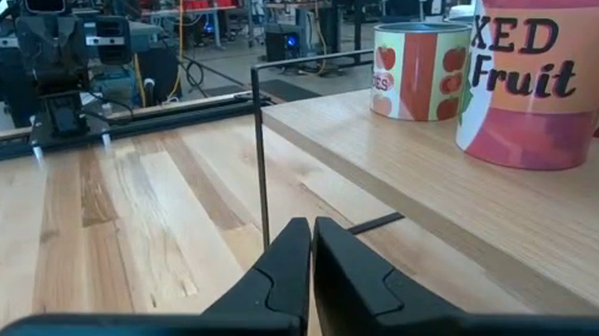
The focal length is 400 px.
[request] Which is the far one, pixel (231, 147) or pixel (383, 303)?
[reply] Pixel (231, 147).
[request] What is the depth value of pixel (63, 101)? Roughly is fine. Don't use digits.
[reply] Sixty-three centimetres.
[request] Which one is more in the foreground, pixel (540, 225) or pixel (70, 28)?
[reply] Pixel (540, 225).
